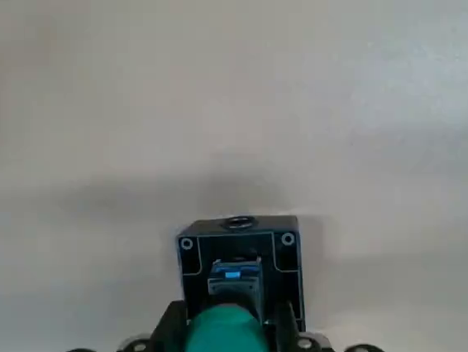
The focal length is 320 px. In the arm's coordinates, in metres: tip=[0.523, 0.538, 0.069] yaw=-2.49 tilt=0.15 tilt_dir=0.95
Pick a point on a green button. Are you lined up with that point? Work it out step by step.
Green button: pixel (227, 346)
Going straight down, the gripper lands at: (232, 312)
Gap right in the picture ~ 0.002 m
Gap up in the picture ~ -0.002 m
Picture right, in the arm's axes = (cos(yaw), sin(yaw)) = (cos(-2.49), sin(-2.49)) = (-0.795, -0.606)
Picture up, in the arm's axes = (-sin(yaw), cos(yaw)) = (0.606, -0.795)
Move = gap right * picture right + gap up * picture up = 0.002 * (-0.795, -0.606) + (-0.002) * (0.606, -0.795) = (-0.003, 0.000) m
New position = tip + move = (0.523, 0.538) + (-0.003, 0.000) = (0.520, 0.538) m
Distance to move = sqrt((-0.003)**2 + 0.000**2) = 0.003 m
Lined up (within 0.02 m)? 0.003 < 0.02, so yes
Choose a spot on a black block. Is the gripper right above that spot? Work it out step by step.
Black block: pixel (241, 241)
Going straight down, the gripper lands at: (232, 312)
Gap right in the picture ~ 0.000 m
Gap up in the picture ~ 0.028 m
Picture right, in the arm's axes = (cos(yaw), sin(yaw)) = (cos(-2.49), sin(-2.49)) = (-0.795, -0.606)
Picture up, in the arm's axes = (-sin(yaw), cos(yaw)) = (0.606, -0.795)
Move = gap right * picture right + gap up * picture up = 0.000 * (-0.795, -0.606) + 0.028 * (0.606, -0.795) = (0.017, -0.022) m
New position = tip + move = (0.523, 0.538) + (0.017, -0.022) = (0.540, 0.516) m
Distance to move = sqrt(0.017**2 + (-0.022)**2) = 0.028 m
Lined up (within 0.02 m)? 0.028 >= 0.02, so no
